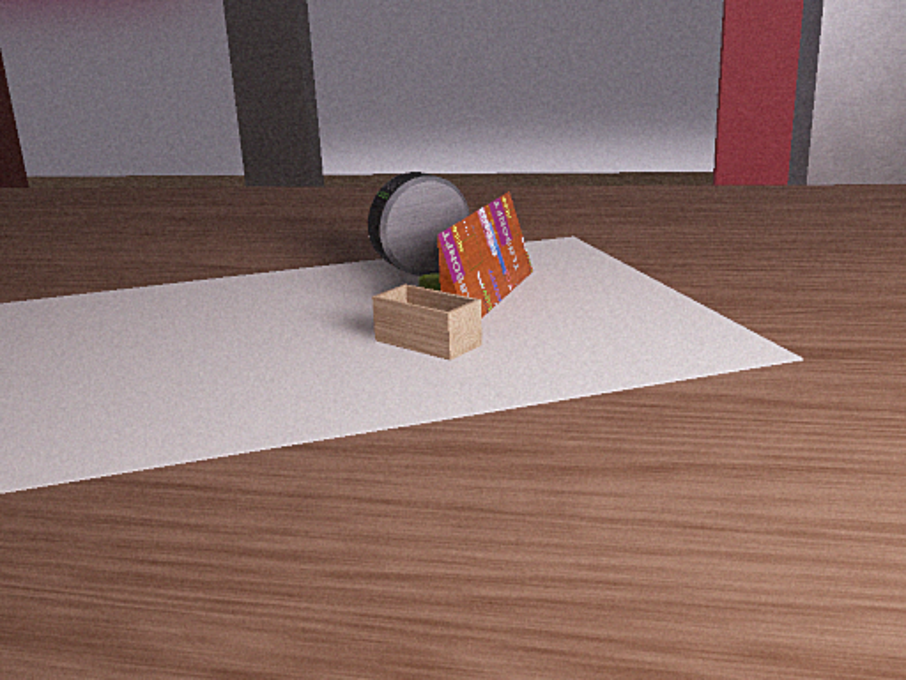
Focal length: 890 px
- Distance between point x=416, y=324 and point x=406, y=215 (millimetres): 177 millimetres
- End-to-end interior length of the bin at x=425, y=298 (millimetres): 63 millimetres
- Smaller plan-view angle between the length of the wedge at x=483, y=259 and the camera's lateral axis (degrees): 68 degrees
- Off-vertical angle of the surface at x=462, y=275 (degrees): 16 degrees
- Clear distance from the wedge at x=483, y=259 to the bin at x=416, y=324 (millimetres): 12 millimetres
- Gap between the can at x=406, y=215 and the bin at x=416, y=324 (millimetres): 115 millimetres
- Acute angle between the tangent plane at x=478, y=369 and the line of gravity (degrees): 90 degrees
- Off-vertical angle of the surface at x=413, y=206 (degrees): 0 degrees
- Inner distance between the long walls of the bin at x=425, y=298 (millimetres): 29 millimetres
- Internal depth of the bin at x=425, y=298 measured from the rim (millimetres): 30 millimetres
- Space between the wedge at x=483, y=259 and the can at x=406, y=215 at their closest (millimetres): 36 millimetres
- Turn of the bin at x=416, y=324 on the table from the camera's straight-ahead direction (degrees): 50 degrees
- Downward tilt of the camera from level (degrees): 20 degrees
